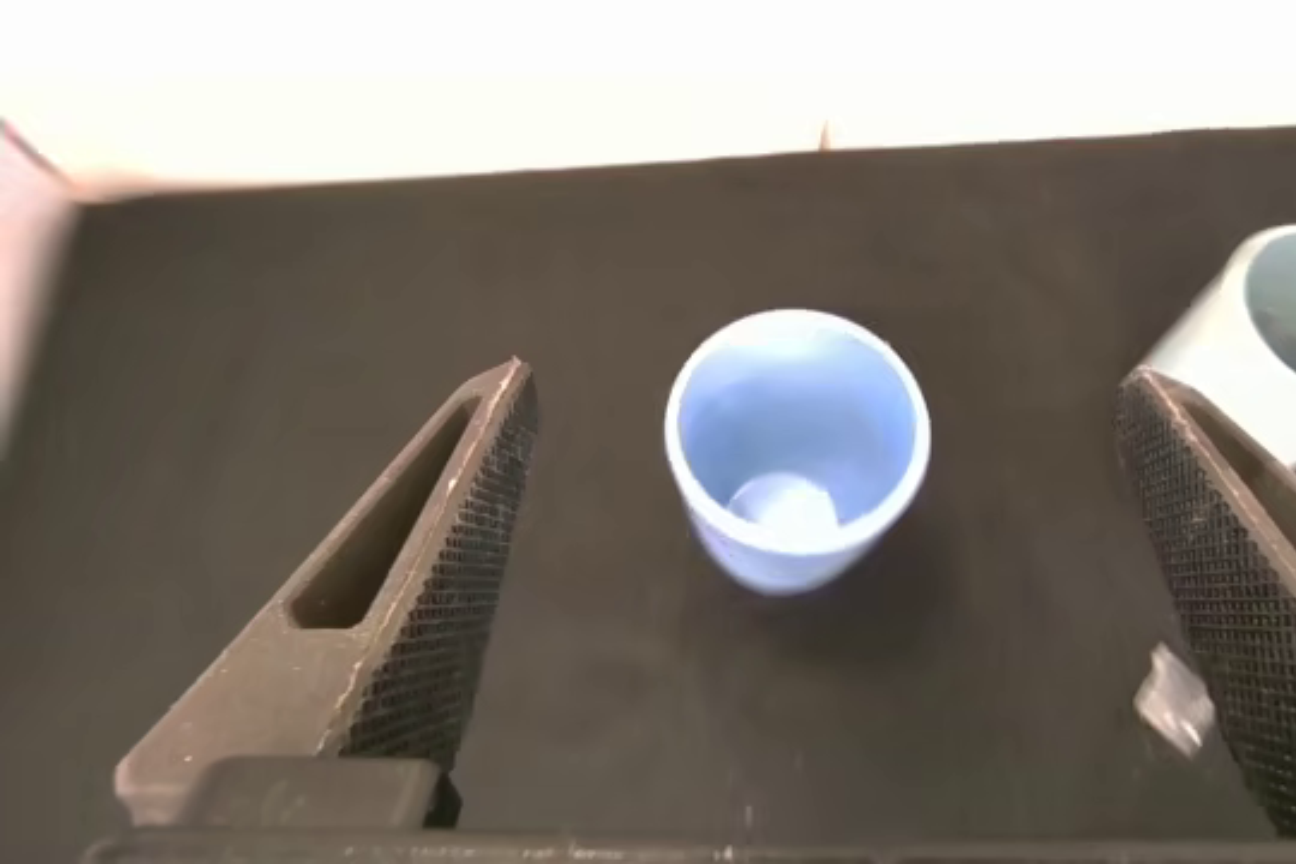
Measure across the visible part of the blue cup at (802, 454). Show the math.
Actual size ≈ 7.8 cm
Endpoints: (697, 349), (882, 534)
Size in pixels = √((882 − 697)² + (534 − 349)²) = 262 px
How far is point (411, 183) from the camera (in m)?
0.40
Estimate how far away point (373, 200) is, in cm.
39.9
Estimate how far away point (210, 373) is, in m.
0.35
